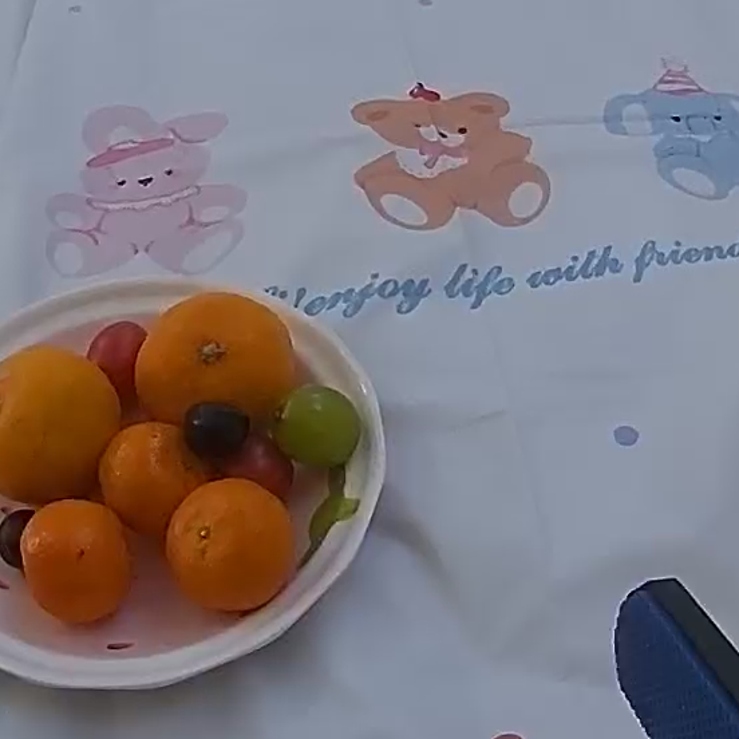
Question: Suppose a bug flipped the camera feed horizontally. Would the tangerine @ [75, 553] then show up to the left or right of the orange @ [230, 536]?
Answer: right

Question: Drawing a vertical line through the tangerine @ [75, 553], how many of the green fruit @ [320, 426] and the tangerine @ [75, 553] lie strictly to its right in the picture: none or one?
Answer: one

Question: Right or left: which direction should I push the orange @ [230, 536] to widen its gap from the photo's centre line?
Answer: left

Question: Turn the image a quarter turn counterclockwise. Which of the green fruit @ [320, 426] or the tangerine @ [75, 553] would then be further right?
Answer: the tangerine

